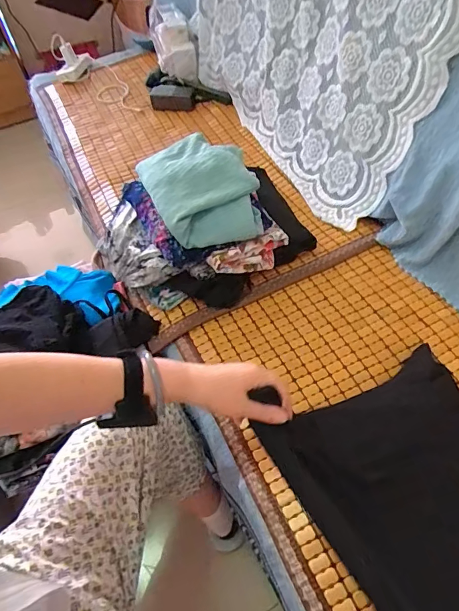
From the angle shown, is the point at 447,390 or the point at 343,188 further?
the point at 343,188

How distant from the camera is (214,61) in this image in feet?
3.955

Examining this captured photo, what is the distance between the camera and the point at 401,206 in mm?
804

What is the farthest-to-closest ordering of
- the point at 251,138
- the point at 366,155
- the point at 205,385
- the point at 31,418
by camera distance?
the point at 251,138 → the point at 366,155 → the point at 205,385 → the point at 31,418

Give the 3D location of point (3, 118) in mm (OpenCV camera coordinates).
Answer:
(-989, -817, 1835)

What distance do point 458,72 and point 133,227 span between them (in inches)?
24.45

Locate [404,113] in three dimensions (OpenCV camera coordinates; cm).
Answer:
(32.7, -35.9, 78.5)

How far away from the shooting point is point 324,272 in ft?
2.734

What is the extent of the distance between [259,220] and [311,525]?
0.484m

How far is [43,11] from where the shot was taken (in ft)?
5.592

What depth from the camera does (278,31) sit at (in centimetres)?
100.8

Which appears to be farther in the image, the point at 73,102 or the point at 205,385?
the point at 73,102

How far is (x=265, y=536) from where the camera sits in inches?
24.25

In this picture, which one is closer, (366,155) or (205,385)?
(205,385)

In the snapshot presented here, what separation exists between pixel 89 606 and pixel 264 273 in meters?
0.582

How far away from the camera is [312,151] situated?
97.0 centimetres

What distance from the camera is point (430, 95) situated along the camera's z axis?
742 mm

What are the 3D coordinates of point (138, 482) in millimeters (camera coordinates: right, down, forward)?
(-126, 244, 579)

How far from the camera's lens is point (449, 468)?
0.570 m

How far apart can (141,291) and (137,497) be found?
394mm

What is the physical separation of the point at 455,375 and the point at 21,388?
643 mm

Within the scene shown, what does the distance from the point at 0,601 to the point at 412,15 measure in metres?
0.968

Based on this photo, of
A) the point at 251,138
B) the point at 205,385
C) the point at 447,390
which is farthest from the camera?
the point at 251,138
